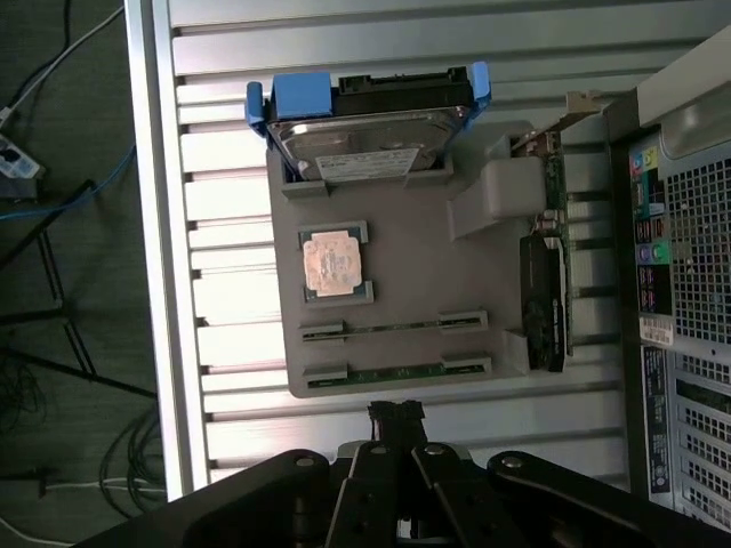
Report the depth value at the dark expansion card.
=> 29 centimetres or so.
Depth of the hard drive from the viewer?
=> Roughly 23 centimetres from the viewpoint.
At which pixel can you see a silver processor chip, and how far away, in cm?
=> (x=336, y=262), 35 centimetres
